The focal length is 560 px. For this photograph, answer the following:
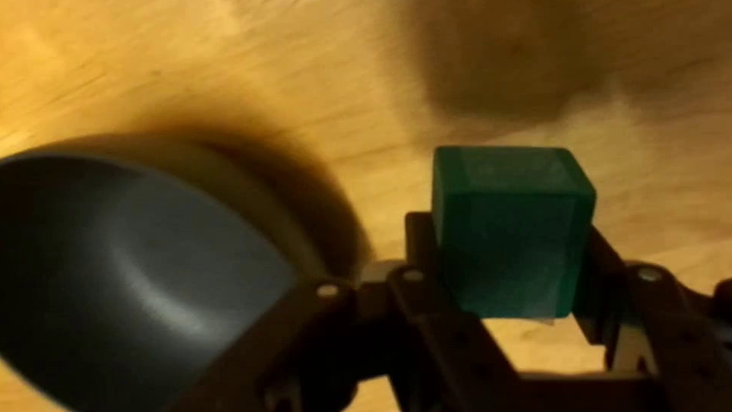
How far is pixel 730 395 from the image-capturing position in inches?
3.00

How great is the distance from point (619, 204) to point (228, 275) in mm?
197

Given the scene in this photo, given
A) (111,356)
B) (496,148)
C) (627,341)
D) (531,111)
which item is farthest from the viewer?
(111,356)

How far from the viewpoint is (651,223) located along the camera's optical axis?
239 millimetres

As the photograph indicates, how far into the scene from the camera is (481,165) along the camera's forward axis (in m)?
0.149

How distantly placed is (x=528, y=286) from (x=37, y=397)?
1.291ft

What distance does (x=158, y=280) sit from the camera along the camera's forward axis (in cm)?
31.1

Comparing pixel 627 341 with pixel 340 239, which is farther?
pixel 340 239

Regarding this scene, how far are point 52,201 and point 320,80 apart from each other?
142 millimetres

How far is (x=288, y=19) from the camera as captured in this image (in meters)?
0.232

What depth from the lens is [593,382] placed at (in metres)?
0.091

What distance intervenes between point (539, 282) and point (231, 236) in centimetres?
18.5

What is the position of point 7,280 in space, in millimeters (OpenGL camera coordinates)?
(-170, -36, -276)

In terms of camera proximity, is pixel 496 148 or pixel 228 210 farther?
pixel 228 210

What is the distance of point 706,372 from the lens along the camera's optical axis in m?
0.083

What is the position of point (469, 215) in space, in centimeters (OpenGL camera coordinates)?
(2.6, -0.2, -13.6)

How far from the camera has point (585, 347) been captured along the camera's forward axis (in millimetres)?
278

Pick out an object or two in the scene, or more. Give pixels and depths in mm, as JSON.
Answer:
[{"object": "green block", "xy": [508, 252], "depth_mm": 138}, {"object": "bowl", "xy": [95, 267], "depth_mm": 304}]
